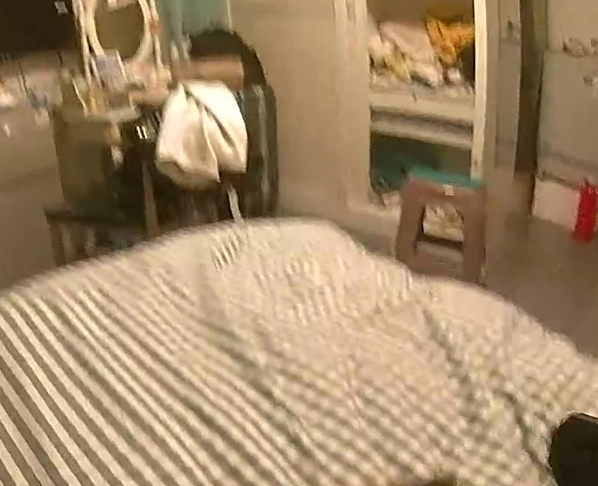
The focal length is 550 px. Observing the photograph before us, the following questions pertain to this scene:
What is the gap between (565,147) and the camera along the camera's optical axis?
320.4 cm

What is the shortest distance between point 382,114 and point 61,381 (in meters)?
2.556

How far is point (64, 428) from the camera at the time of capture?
434 mm

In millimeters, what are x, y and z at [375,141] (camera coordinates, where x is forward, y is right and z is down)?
(2912, 426, -548)

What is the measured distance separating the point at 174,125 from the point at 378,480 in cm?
128.5

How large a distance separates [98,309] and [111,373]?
132 millimetres

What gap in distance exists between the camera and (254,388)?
1.759ft

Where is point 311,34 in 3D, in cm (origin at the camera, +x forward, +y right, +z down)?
(278.7, 12.2, -111.3)

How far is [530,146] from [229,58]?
6.168 feet

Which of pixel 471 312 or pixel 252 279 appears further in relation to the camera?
pixel 252 279

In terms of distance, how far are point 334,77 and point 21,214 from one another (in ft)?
5.575

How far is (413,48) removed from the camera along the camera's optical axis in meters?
2.741

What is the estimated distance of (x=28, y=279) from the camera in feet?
6.711

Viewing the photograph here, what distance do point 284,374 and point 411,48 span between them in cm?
256.7

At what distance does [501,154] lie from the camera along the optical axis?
273.1cm

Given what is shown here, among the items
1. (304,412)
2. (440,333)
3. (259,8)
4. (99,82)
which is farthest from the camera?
(259,8)

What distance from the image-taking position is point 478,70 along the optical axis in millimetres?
2290

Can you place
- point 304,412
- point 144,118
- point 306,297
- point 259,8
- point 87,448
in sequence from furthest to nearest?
1. point 259,8
2. point 144,118
3. point 306,297
4. point 304,412
5. point 87,448

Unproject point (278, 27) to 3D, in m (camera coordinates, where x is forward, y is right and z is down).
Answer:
(2.890, -0.046, -1.201)

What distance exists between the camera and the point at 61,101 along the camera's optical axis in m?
2.321

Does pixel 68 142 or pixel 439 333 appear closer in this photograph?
pixel 439 333

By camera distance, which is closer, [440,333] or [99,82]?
[440,333]

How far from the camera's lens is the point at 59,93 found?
2.338 m
